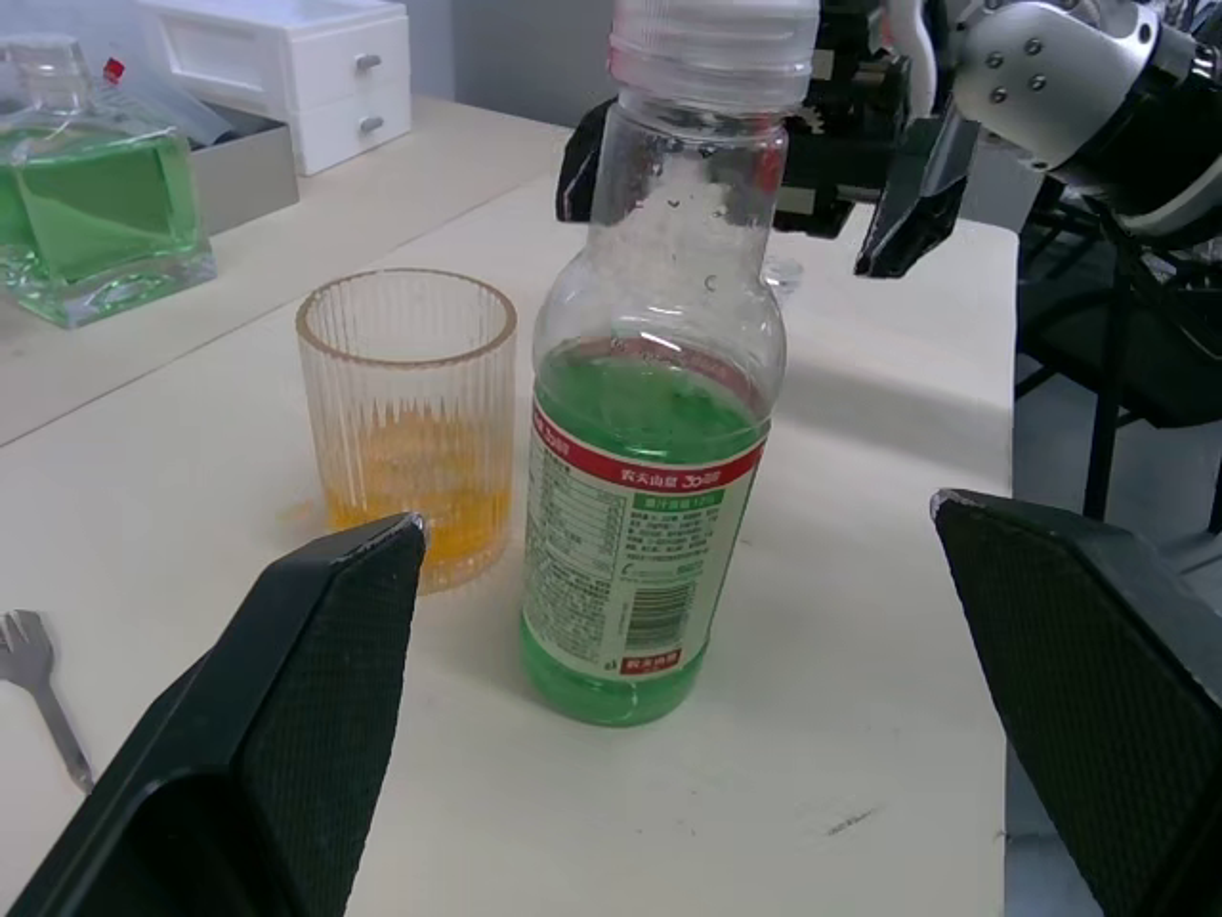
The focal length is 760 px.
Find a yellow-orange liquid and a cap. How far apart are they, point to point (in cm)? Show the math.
Yellow-orange liquid: at (443, 469), depth ≈ 25.3 cm
Cap: at (736, 56), depth ≈ 14.2 cm
Difference across the image ≈ 11.2 cm
Depth difference = 25.3 - 14.2 = 11.1 cm
Total distance = sqrt(difference across the image^2 + depth difference^2) = sqrt(11.2^2 + 11.1^2) = 15.8 cm
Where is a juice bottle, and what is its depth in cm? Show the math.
Position in the image: (659, 333)
Edges: (535, 345), (780, 369)
Size in the image = sqrt((780 - 535)^2 + (369 - 345)^2) = 246 px
True size ≈ 6.1 cm
Depth = focal length * true size / size in the image = 760 * 6.1 / 246 = 18.8 cm
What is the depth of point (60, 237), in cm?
37.1
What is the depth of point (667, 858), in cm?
21.1
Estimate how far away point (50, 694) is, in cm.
23.2
